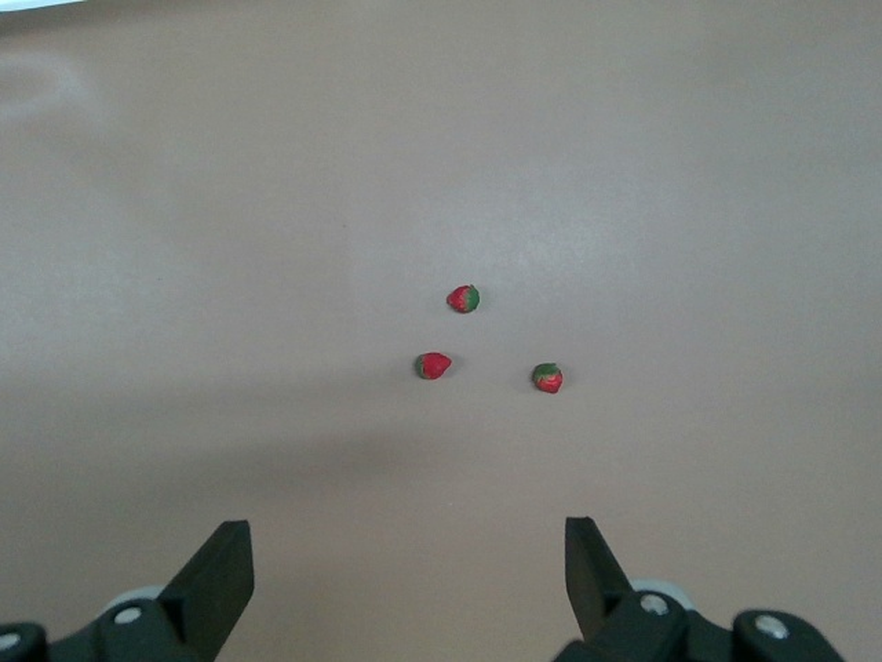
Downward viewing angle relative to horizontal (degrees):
86
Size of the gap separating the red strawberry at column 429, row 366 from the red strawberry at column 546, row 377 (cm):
9.8
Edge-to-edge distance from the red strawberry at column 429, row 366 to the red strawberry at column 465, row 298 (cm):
5.4
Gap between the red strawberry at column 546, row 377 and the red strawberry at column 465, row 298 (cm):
10.2
